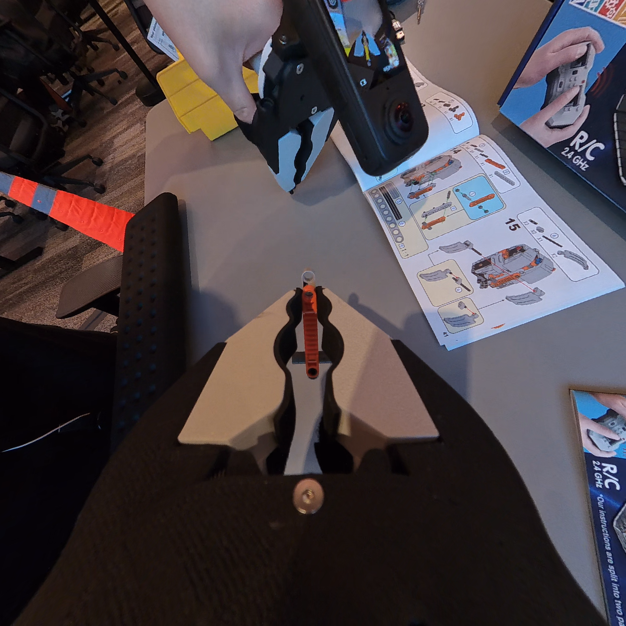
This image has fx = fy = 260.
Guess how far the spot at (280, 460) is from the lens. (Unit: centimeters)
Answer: 21.9
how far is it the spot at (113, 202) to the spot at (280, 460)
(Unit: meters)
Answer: 2.341
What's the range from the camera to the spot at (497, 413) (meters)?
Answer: 0.183
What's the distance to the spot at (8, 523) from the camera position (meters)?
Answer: 0.221
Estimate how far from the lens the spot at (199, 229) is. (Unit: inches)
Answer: 14.1
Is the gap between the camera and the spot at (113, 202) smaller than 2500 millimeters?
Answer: yes
